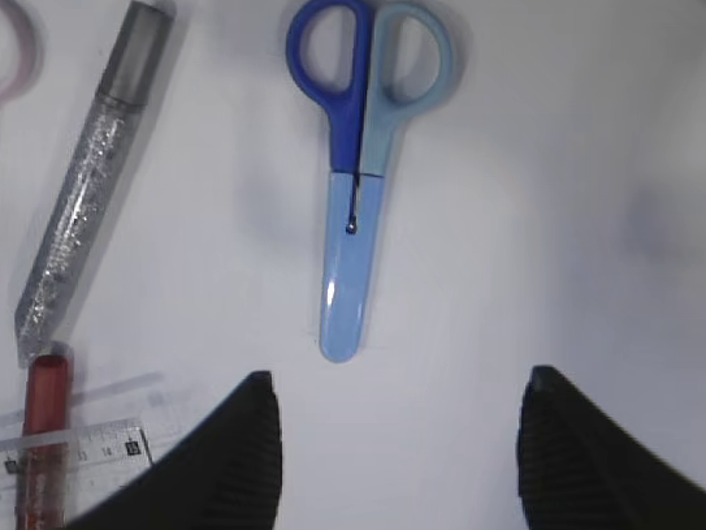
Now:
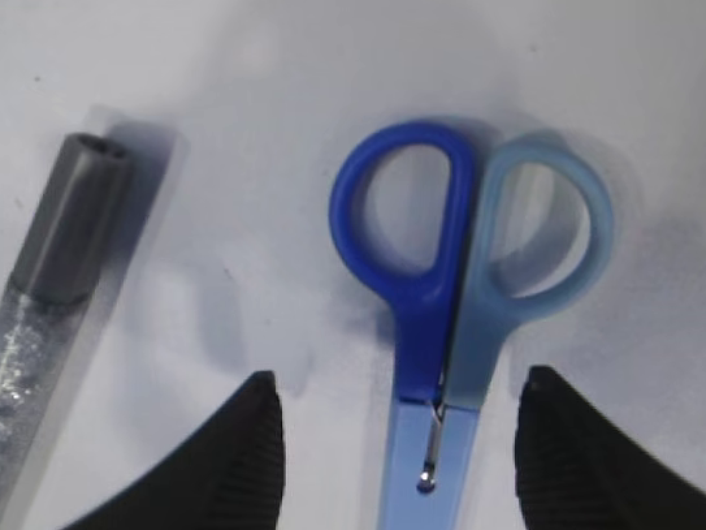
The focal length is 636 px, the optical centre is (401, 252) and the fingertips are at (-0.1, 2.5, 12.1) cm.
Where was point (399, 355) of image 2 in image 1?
[331, 144]
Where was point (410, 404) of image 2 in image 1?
[339, 173]
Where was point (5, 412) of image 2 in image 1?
[95, 173]
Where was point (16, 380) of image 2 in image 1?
[101, 152]
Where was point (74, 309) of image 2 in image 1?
[136, 110]
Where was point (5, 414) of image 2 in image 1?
[95, 175]
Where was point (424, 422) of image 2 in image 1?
[348, 185]
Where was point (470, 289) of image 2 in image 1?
[371, 98]
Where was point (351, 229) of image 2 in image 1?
[299, 61]
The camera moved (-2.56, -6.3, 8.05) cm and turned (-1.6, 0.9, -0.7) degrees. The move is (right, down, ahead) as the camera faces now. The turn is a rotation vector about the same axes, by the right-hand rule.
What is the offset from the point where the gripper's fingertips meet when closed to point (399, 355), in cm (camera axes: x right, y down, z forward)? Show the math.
Same point in image 1: (331, 144)
Lens distortion: small
Without the rotation = (331, 144) rotated by (1.6, -0.9, 0.7) degrees = (322, 125)
Parallax in y = 125 - 355 = -230 px
Pixels from centre = 125 - 252 = -127 px
Depth = (focal length * move down - pixels from centre * move ahead) / parallax = (636 * (-6.3) - (-127) * 8.05) / (-230) = (-4006.8 - (-1022.35)) / (-230) = -2984.45 / (-230) = 13.0 cm
Right of the camera = (x - centre x) * depth / focal length = (399 - 401) * 13.0 / 636 = 0.0 cm
Down from the camera = (y - centre y) * depth / focal length = (355 - 252) * 13.0 / 636 = 2.1 cm
Offset = (right, down, depth) - fingertips = (0.0, 2.1, 13.0) - (-0.1, 2.5, 12.1) = (0.1, -0.4, 0.9) cm
Would closing now pinch that exact spot? maybe
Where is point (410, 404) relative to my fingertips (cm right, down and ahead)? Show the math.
Same point in image 1: (339, 173)
Lens distortion: small
Without the rotation = (339, 173) rotated by (1.6, -0.9, 0.7) degrees = (330, 154)
Parallax in y = 154 - 404 = -250 px
Pixels from centre = 154 - 252 = -98 px
Depth = (focal length * move down - pixels from centre * move ahead) / parallax = (636 * (-6.3) - (-98) * 8.05) / (-250) = (-4006.8 - (-788.9)) / (-250) = -3217.9 / (-250) = 12.9 cm
Right of the camera = (x - centre x) * depth / focal length = (410 - 401) * 12.9 / 636 = 0.2 cm
Down from the camera = (y - centre y) * depth / focal length = (404 - 252) * 12.9 / 636 = 3.1 cm
Offset = (right, down, depth) - fingertips = (0.2, 3.1, 12.9) - (-0.1, 2.5, 12.1) = (0.3, 0.6, 0.8) cm
Would closing now pinch that exact spot? yes
